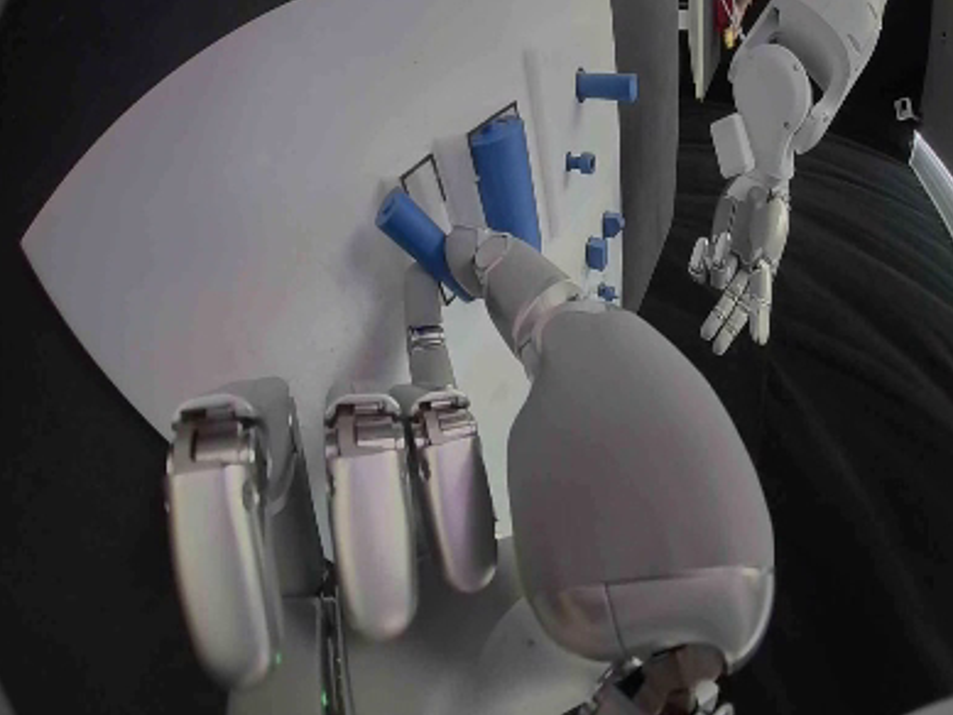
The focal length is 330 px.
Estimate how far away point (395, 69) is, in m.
0.114
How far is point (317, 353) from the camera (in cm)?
11.9
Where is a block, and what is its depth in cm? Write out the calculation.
Pixel: (505, 170)
Opposite edges: (477, 185), (531, 176)
Size in the image = √((531 - 477)² + (185 - 176)²) = 55 px
Actual size ≈ 2.6 cm
Distance = focal length · actual size / size in the image = 330 · 2.6 / 55 = 15.6 cm
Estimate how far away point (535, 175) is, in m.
0.206
